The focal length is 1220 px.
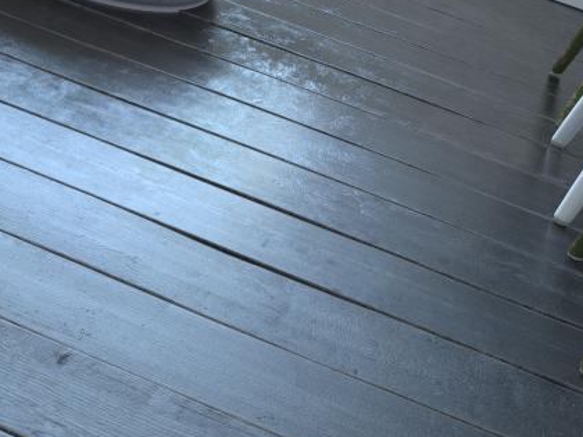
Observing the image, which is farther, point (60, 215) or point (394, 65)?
point (394, 65)

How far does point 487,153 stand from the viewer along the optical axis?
7.79 ft

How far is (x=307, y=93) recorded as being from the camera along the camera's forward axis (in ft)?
7.71

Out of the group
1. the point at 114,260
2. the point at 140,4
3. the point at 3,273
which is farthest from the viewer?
the point at 140,4

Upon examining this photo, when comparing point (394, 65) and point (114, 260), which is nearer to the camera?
point (114, 260)

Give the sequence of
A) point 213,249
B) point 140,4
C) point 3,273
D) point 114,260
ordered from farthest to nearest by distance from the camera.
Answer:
1. point 140,4
2. point 213,249
3. point 114,260
4. point 3,273

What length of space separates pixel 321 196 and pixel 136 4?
724 millimetres

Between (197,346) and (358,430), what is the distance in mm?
213

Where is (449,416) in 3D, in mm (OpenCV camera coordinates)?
(189, 235, 1573)

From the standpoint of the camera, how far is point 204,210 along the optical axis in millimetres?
1825

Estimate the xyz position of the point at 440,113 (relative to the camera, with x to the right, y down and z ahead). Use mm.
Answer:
(299, -213, 2487)

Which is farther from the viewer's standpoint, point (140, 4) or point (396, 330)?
point (140, 4)

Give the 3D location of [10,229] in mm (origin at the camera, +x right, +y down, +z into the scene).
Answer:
(-369, 16, 1612)

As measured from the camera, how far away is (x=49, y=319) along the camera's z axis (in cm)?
147

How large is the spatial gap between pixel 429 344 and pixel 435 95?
0.96 m

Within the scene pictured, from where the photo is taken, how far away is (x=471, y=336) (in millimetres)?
1759

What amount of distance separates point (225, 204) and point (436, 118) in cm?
73

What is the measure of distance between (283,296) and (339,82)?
2.82ft

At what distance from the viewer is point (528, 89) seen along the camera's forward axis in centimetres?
279

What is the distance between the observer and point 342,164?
2.12 m

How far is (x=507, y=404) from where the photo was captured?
164cm

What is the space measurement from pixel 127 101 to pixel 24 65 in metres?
0.19

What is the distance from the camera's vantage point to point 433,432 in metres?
1.53
